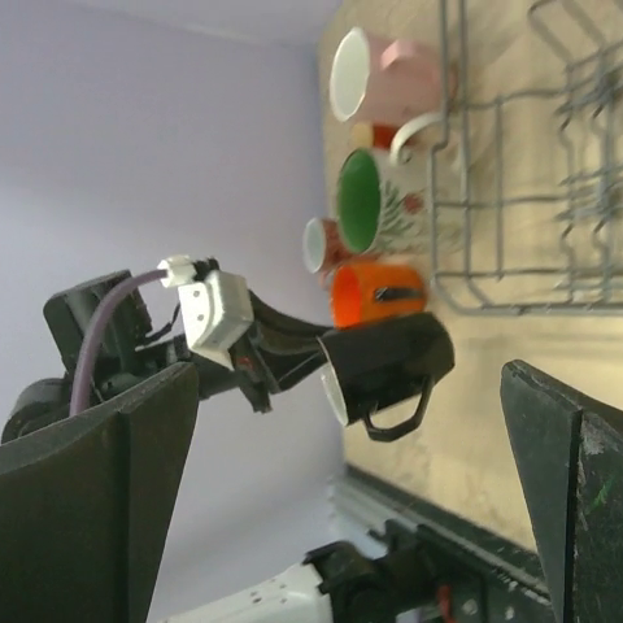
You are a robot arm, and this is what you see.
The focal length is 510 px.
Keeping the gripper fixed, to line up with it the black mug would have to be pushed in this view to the left.
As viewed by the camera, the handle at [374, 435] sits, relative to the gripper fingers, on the right.
